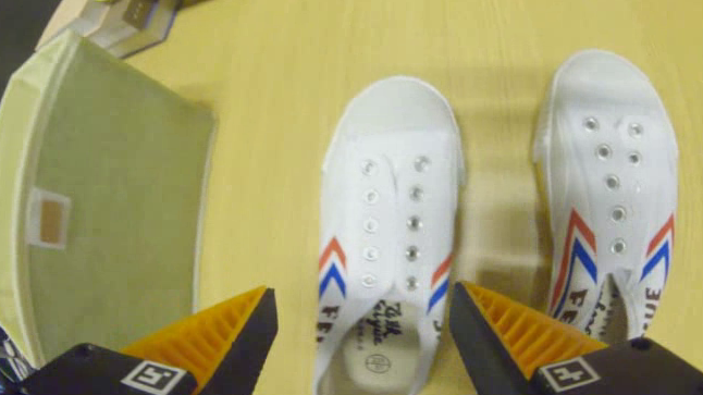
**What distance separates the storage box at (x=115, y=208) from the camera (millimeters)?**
roughly 207 mm

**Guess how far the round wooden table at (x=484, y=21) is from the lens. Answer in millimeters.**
roughly 223 mm

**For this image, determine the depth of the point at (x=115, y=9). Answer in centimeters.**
roughly 29.9 cm

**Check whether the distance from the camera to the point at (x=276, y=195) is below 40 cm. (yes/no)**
yes

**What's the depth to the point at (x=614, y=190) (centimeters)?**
roughly 14.6 cm

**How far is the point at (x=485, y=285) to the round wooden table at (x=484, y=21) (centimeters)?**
roughly 21.9 cm

